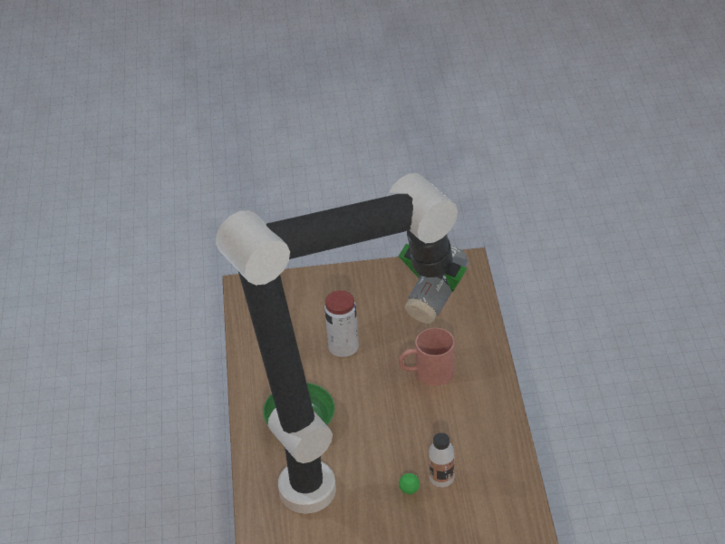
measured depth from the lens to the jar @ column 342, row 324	2.84 m
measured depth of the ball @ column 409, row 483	2.63 m
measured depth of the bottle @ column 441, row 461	2.61 m
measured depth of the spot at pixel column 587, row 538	3.41 m
